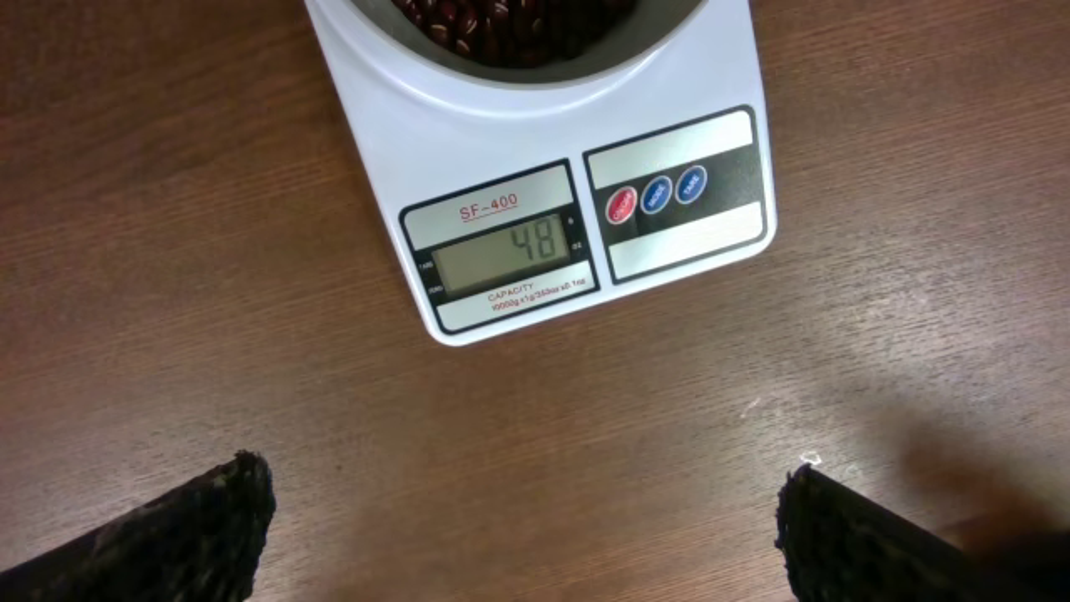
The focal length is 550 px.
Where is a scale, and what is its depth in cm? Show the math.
Location: (570, 176)
Edges: (370, 177), (757, 61)
Size in the image = sqrt((757 - 370)**2 + (177 - 61)**2) = 404 px
True size ~ 15.2 cm
Depth = focal length * true size / size in the image = 550 * 15.2 / 404 = 20.7 cm
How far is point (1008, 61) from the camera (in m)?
0.234
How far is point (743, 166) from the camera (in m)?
0.216
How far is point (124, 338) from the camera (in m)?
0.231
